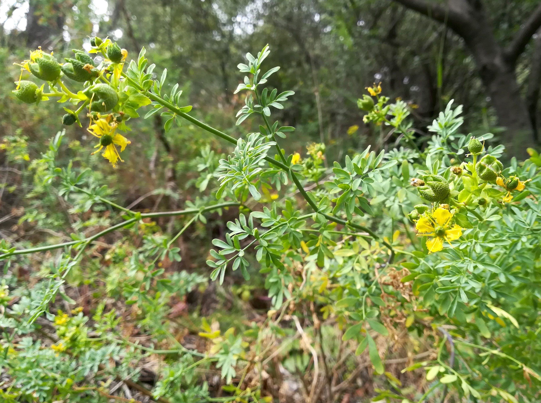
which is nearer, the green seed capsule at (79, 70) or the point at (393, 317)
green seed capsule at (79, 70)
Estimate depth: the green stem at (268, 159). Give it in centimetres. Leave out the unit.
10.5
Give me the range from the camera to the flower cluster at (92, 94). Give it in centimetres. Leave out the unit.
10.2
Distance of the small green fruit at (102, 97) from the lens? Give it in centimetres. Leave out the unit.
9.9
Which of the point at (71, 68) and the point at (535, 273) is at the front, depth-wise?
point at (71, 68)
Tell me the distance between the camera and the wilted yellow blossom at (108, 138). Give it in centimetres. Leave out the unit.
11.3
